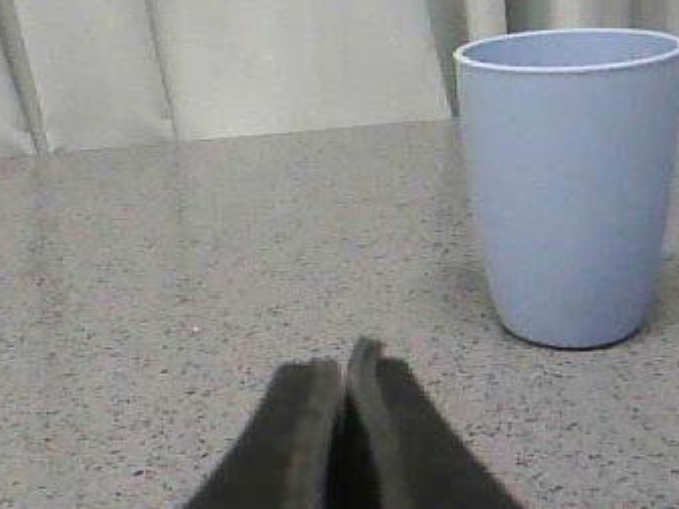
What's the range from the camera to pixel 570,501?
The depth of pixel 570,501 is 0.278 m.

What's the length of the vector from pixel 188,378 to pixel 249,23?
distance from pixel 188,378 to pixel 249,23 is roughly 0.369 m

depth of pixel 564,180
The camera sees pixel 564,180 at a depth of 0.326 m.

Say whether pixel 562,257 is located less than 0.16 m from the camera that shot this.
no

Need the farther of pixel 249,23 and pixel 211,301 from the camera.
Of pixel 249,23 and pixel 211,301, the one sitting further away is pixel 249,23.

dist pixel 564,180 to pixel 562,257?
From pixel 564,180 to pixel 562,257 it is 0.030 m.

